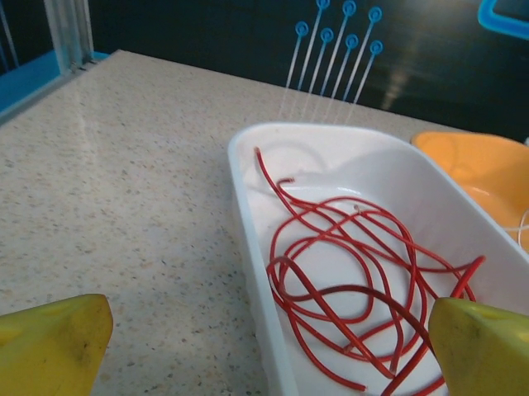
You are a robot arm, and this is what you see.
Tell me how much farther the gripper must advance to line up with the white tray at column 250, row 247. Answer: Roughly 5.7 centimetres.
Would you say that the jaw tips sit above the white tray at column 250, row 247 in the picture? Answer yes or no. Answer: No.
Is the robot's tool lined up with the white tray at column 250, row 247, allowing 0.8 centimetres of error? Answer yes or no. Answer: No.
